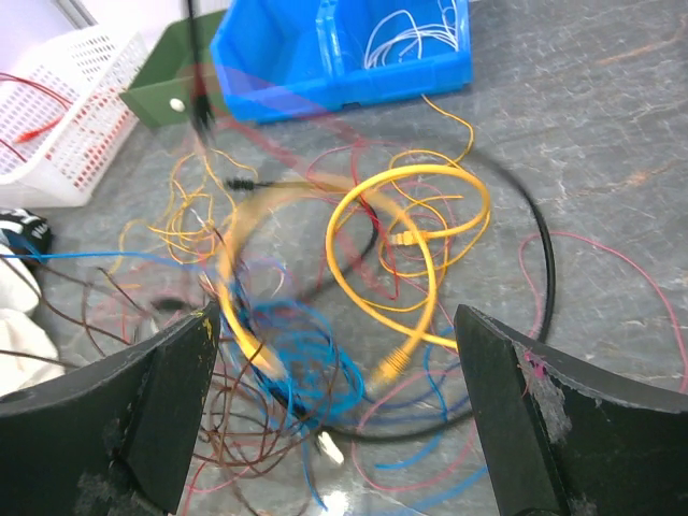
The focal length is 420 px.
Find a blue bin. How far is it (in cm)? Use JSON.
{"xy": [287, 59], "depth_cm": 64.5}
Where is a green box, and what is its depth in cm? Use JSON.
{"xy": [158, 72], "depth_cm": 69.5}
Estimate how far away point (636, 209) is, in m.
0.355
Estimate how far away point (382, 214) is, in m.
0.435
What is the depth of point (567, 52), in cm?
47.9
